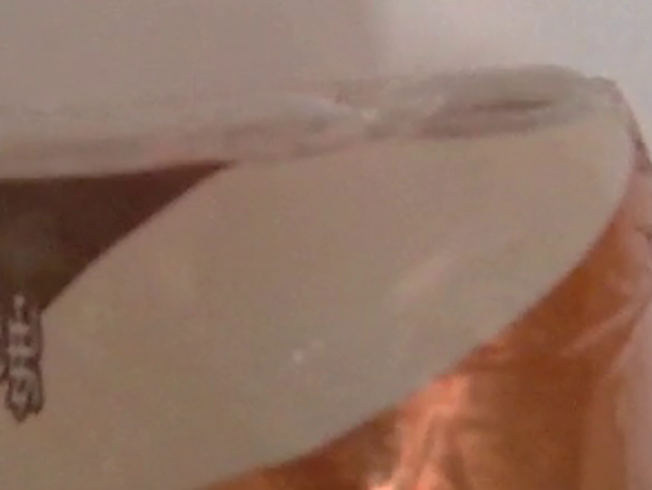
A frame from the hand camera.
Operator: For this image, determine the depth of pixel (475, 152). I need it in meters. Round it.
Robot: Close to 0.06 m.
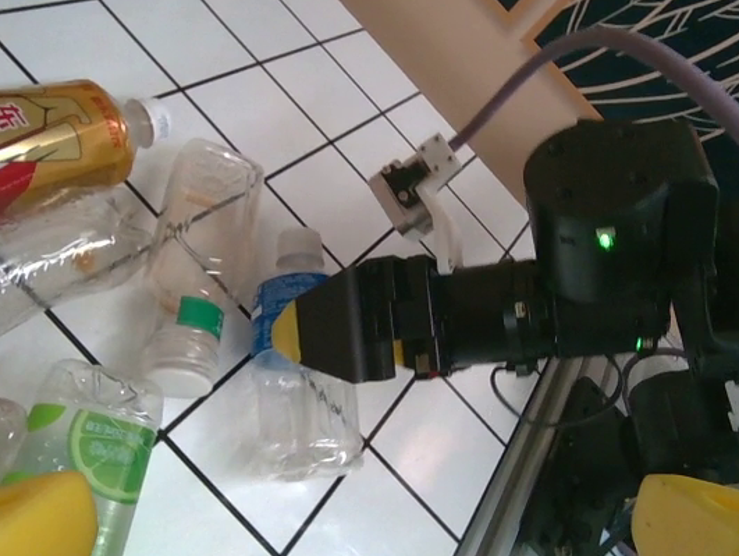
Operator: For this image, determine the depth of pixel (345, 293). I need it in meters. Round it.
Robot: Close to 0.28 m.
